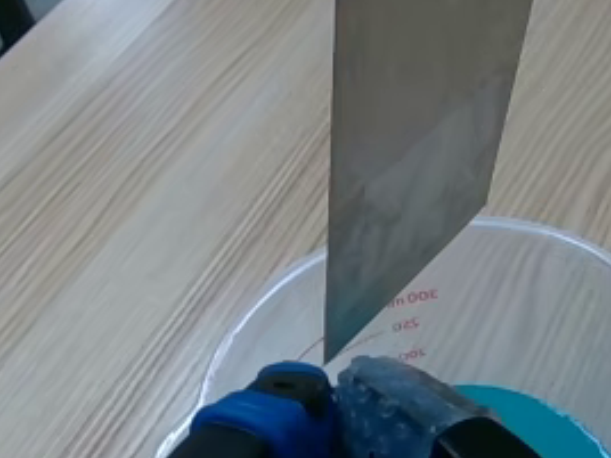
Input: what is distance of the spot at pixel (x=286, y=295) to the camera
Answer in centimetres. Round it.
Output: 20 cm
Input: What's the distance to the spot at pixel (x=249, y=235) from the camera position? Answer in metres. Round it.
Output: 0.34 m
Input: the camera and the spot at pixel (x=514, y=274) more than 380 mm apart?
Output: no
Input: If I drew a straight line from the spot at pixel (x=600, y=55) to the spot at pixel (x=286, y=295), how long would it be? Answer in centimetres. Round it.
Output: 23 cm
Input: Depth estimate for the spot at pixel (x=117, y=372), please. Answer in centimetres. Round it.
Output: 30 cm
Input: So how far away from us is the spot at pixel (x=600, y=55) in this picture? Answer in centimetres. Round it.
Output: 37 cm
